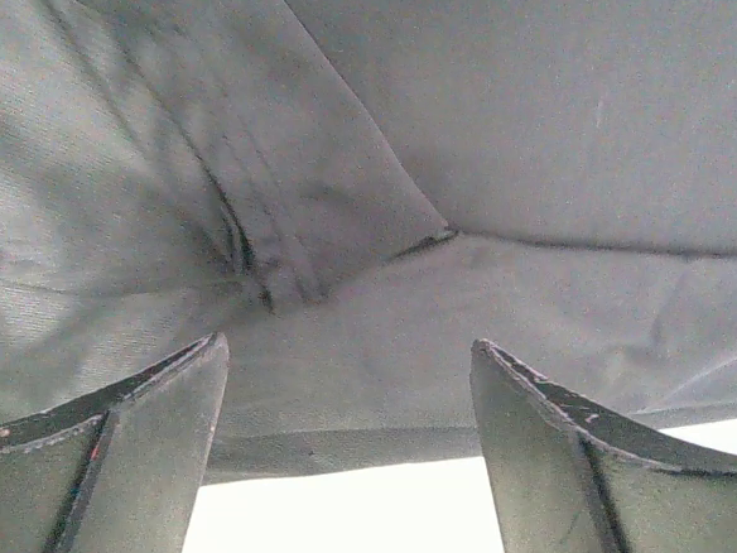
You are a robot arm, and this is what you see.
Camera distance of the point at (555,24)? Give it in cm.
16.1 cm
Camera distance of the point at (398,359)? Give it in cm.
20.8 cm
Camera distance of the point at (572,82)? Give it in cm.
17.2 cm
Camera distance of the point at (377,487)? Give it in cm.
24.6 cm
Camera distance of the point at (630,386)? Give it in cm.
27.4 cm
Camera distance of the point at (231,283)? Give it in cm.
16.8 cm
